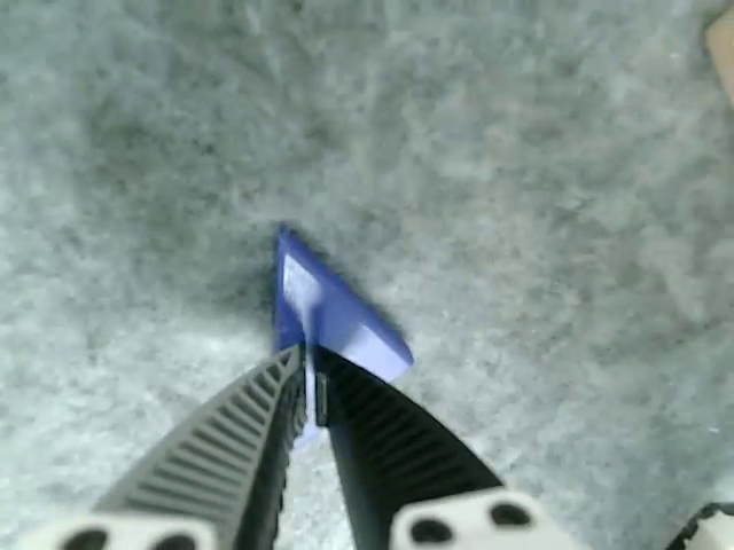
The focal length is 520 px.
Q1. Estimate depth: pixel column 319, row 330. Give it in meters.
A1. 0.116m

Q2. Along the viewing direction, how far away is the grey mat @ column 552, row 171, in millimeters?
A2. 115mm

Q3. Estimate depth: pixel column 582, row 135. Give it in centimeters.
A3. 11.1cm

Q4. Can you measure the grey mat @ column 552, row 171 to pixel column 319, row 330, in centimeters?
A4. 6.2cm

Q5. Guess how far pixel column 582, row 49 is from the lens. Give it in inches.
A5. 4.0in

